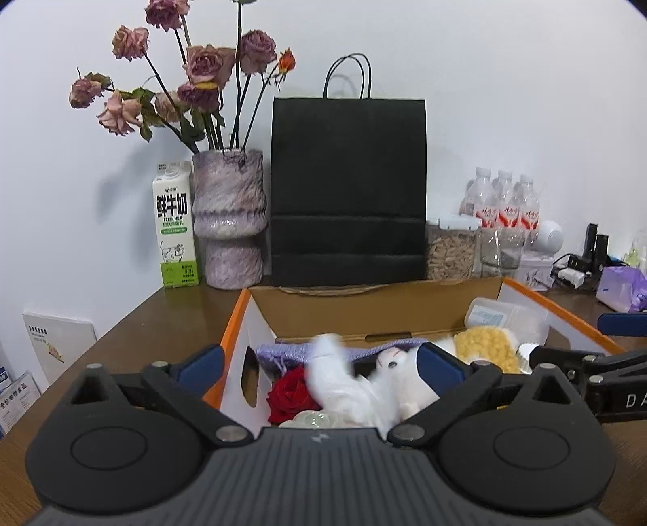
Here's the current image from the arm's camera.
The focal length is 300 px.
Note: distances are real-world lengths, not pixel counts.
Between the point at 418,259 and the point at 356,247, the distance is 0.107m.
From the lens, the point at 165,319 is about 0.396m away.
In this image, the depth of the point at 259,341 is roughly 0.281m.
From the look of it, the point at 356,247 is 0.488m from the camera.
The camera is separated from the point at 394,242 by 0.484m.
